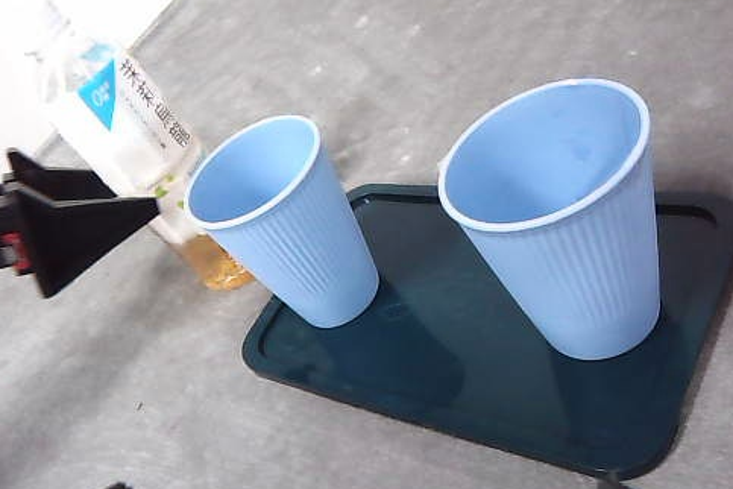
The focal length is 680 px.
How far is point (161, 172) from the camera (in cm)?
43.3
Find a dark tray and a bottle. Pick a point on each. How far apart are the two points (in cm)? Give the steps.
Dark tray: pixel (445, 356), depth: about 37.2 cm
Bottle: pixel (103, 104), depth: about 39.9 cm
Offset in the image plane: about 24.3 cm
Depth offset = 39.9 - 37.2 = 2.7 cm
Straight-line distance = sqrt(offset in the image plane^2 + depth offset^2) = sqrt(24.3^2 + 2.7^2) = 24.4 cm
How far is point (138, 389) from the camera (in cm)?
48.3
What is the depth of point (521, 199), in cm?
32.4
